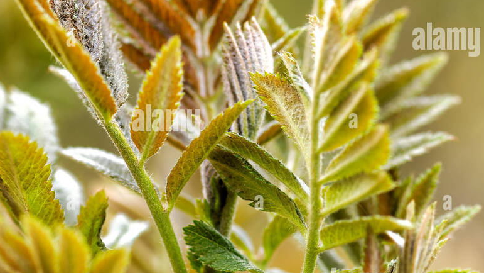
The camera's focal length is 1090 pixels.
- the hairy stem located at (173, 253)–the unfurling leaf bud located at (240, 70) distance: 0.035m
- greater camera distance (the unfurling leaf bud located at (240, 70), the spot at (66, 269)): the unfurling leaf bud located at (240, 70)
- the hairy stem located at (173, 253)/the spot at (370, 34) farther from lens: the spot at (370, 34)
